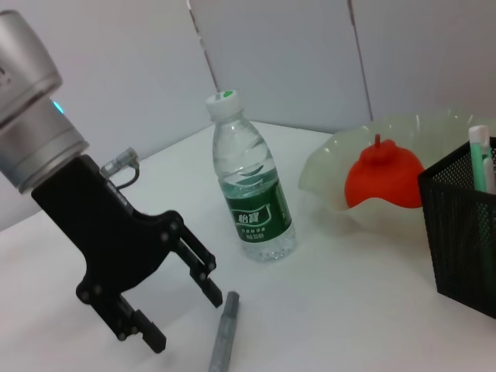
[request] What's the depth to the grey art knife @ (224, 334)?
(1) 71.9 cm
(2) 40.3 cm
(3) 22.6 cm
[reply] (2)
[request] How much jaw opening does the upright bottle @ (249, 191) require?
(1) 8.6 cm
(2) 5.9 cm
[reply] (2)
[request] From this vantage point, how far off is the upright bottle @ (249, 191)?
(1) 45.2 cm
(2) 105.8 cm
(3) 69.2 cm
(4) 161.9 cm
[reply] (1)
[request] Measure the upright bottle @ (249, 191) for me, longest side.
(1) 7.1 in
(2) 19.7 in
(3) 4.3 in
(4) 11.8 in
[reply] (1)
